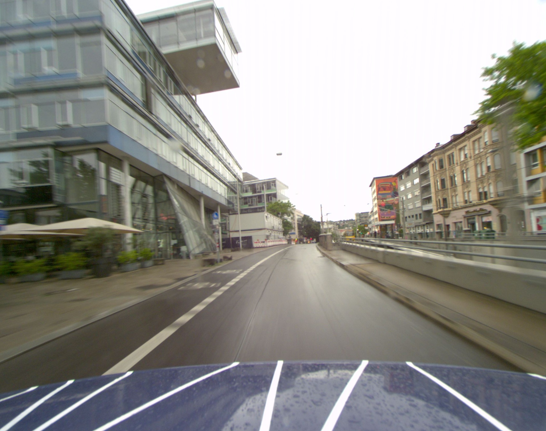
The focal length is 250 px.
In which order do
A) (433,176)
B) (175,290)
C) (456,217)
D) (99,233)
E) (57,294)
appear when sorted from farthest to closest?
(433,176), (456,217), (99,233), (57,294), (175,290)

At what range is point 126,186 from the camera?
18.4m

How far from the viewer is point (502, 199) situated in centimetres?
450

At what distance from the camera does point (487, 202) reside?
116ft

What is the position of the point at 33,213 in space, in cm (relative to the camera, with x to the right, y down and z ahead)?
(-1661, -2, 1807)

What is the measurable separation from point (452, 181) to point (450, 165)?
2.97 m

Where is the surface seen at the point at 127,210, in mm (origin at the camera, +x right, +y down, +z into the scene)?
(-10267, -315, 18172)

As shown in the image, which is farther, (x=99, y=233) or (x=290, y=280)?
(x=99, y=233)

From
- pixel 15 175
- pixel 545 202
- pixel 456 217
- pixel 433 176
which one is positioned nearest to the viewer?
pixel 15 175

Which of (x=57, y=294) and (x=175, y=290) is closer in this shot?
(x=175, y=290)

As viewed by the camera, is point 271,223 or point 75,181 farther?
point 271,223

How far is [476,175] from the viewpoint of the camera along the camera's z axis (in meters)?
38.3

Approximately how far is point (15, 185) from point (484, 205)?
51811 millimetres

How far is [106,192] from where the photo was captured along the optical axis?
20618 mm

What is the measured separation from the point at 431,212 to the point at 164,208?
177 feet

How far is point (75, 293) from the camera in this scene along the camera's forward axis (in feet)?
29.0

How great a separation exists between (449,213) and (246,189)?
5063 centimetres

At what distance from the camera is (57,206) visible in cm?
1653

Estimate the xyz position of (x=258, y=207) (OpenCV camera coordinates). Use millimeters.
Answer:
(-4202, -2238, 73341)

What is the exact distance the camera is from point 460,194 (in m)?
42.1

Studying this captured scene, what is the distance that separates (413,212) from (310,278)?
5992 centimetres

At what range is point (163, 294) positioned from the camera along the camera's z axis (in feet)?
25.1

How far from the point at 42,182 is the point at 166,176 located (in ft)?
28.4
